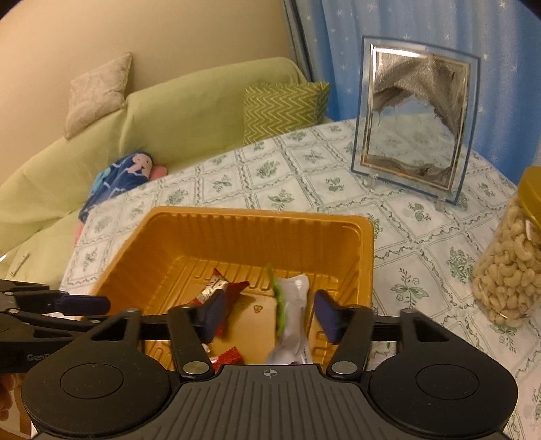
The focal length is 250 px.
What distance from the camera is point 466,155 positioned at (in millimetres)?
251

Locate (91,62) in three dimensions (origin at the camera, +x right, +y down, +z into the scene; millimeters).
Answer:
(-1085, -1045, 975)

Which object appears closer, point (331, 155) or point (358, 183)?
point (358, 183)

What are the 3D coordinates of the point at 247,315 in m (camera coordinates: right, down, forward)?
(-0.024, 0.083, 0.250)

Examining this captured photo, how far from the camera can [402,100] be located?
27.7 centimetres

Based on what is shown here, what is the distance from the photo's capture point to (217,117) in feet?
3.72

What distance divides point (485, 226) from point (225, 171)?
455 mm

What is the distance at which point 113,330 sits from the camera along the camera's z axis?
0.07 m

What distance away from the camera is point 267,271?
0.28 metres

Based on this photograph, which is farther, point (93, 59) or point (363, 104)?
point (93, 59)

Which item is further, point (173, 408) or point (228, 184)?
point (228, 184)

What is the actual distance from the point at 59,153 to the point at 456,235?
5.693ft

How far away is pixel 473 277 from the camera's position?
21.1cm

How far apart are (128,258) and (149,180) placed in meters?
0.92

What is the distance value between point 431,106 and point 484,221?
0.584 feet

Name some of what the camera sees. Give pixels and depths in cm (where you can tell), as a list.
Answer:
- tray [253, 215]: 26.1 cm
- blurred green-edged packet [290, 318]: 21.7 cm
- red candy [219, 284]

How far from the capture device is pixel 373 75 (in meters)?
0.28

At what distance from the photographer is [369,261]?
195 mm
